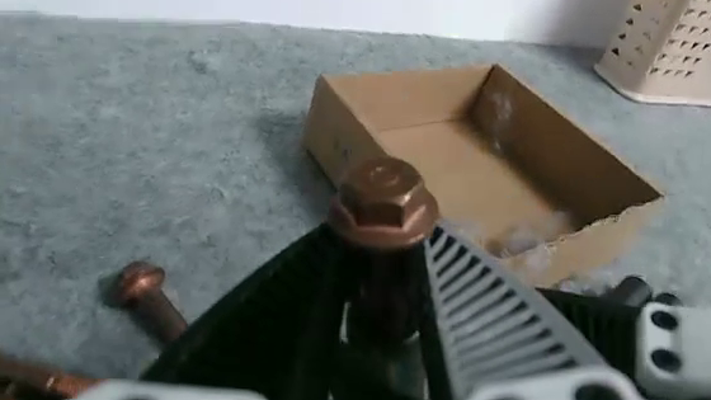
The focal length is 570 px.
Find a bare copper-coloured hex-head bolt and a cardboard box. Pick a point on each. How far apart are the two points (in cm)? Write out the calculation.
Bare copper-coloured hex-head bolt: pixel (139, 292), depth: about 24.6 cm
Cardboard box: pixel (508, 166), depth: about 42.5 cm
Gap in the image plane: about 19.6 cm
Depth gap = 42.5 - 24.6 = 17.9 cm
Straight-line distance = sqrt(gap in the image plane^2 + depth gap^2) = sqrt(19.6^2 + 17.9^2) = 26.5 cm
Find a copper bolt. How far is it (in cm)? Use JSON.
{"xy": [37, 376], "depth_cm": 20.8}
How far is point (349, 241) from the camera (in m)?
0.110
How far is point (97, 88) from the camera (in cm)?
37.7
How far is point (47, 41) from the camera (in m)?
0.406
